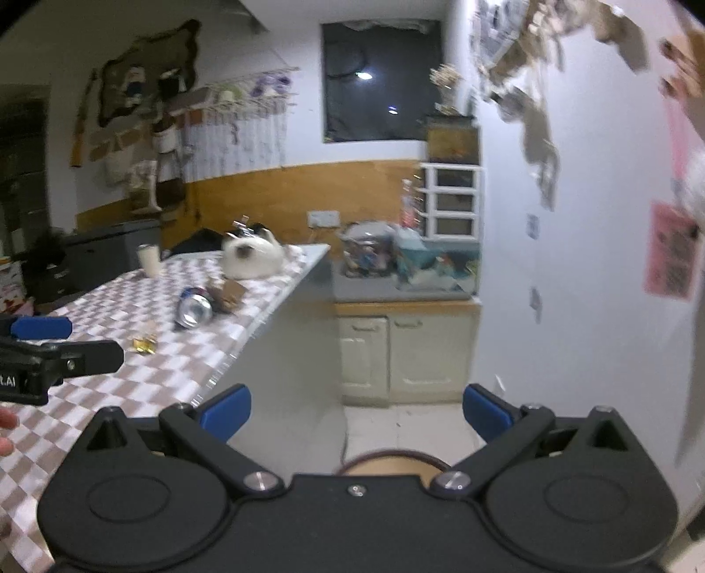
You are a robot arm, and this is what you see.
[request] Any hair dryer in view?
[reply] No.
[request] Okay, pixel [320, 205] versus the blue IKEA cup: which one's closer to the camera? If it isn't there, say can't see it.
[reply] can't see it
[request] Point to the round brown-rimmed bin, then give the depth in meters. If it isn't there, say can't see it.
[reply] [388, 462], 0.6 metres
